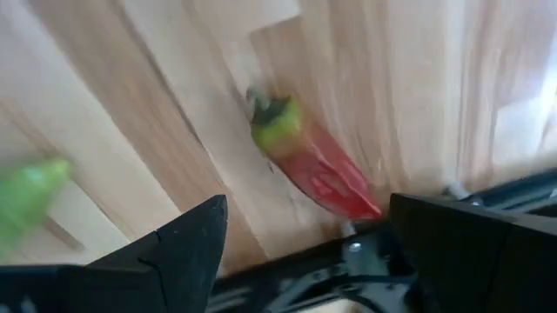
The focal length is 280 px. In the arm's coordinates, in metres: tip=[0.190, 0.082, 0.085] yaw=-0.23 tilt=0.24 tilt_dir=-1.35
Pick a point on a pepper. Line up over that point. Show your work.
Pepper: pixel (300, 147)
Going straight down, the gripper lands at: (291, 128)
Error right in the image ≈ 0.006 m
Error up in the image ≈ -0.013 m
Image right, in the arm's axes = (cos(yaw), sin(yaw)) = (cos(-0.23), sin(-0.23)) = (0.974, -0.228)
Image up, in the arm's axes = (-sin(yaw), cos(yaw)) = (0.228, 0.974)
Move = error right × image right + error up × image up = 0.006 × (0.974, -0.228) + (-0.013) × (0.228, 0.974) = (0.003, -0.014) m
Target = tip + move = (0.190, 0.082) + (0.003, -0.014) = (0.193, 0.068) m
Distance to move = √(0.003² + (-0.014)²) = 0.014 m
Already lined up (within 0.02 m)? 0.014 < 0.02, so yes
